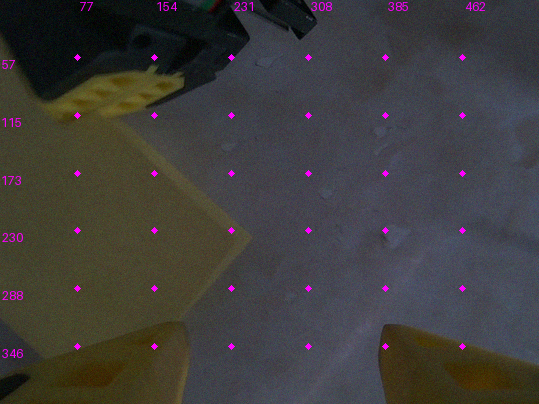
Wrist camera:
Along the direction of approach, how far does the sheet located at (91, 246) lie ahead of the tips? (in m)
About 0.057 m.
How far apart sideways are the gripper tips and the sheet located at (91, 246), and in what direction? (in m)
Left 0.082 m.
